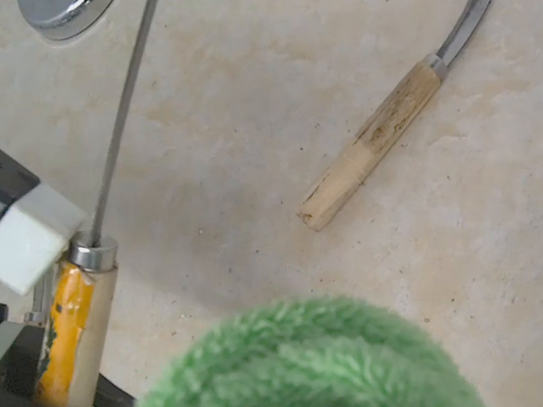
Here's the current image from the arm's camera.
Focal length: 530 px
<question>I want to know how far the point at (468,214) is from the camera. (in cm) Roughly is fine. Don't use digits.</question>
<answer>Thirty-one centimetres</answer>
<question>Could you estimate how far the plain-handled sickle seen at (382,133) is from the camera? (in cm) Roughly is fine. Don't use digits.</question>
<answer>Thirty-five centimetres</answer>
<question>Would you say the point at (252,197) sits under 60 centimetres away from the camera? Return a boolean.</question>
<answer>True</answer>
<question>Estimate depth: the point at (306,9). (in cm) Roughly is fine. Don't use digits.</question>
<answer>Forty-four centimetres</answer>
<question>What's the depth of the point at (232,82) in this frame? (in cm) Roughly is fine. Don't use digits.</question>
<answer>Forty-six centimetres</answer>
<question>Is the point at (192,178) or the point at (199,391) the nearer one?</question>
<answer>The point at (199,391)</answer>
